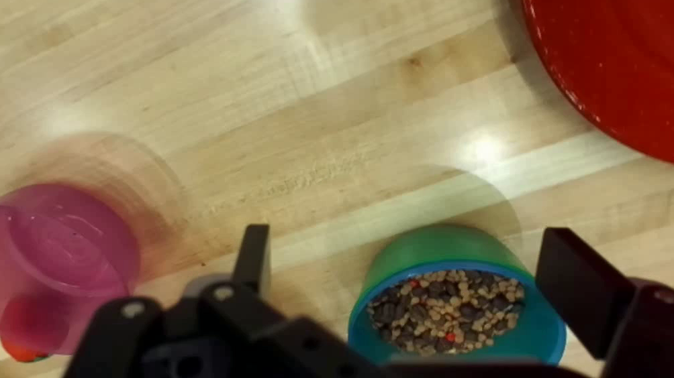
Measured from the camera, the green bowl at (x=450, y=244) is 28.2 centimeters away.
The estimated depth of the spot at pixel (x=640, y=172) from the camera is 28.7 centimeters.
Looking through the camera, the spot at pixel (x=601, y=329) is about 13.1 centimeters away.
